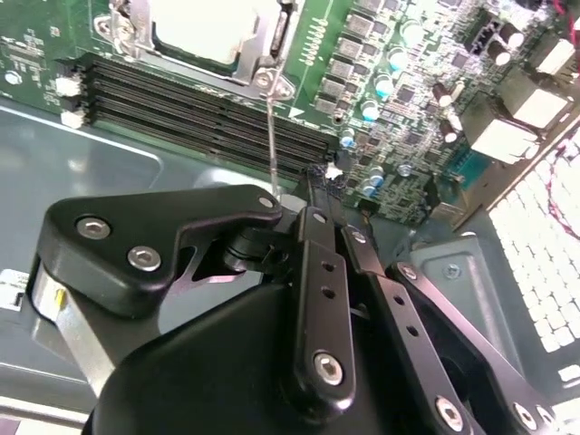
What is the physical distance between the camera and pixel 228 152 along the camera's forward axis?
21.9 cm

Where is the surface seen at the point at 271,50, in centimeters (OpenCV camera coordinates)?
(-0.8, -7.9, 17.0)

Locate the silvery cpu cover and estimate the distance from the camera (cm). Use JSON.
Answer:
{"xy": [282, 41], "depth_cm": 16.7}

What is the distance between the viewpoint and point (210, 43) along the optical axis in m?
0.167

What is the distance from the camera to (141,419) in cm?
4.9

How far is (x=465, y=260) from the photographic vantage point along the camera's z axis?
0.176 metres

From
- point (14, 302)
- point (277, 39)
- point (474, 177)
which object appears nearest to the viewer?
point (14, 302)

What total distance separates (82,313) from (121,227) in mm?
18

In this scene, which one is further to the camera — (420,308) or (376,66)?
(376,66)

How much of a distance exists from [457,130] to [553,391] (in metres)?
0.124

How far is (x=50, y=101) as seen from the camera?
208 millimetres

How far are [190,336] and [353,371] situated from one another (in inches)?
1.18

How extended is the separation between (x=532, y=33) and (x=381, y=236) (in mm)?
130

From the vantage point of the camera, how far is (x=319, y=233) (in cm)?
11.0

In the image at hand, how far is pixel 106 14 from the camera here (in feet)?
0.560

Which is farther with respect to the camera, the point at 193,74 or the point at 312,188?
the point at 193,74

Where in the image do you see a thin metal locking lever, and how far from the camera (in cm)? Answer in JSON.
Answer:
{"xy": [271, 135], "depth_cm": 20.2}

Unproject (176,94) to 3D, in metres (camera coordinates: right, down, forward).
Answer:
(-0.061, -0.066, 0.195)

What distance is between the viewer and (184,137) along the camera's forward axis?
214 mm
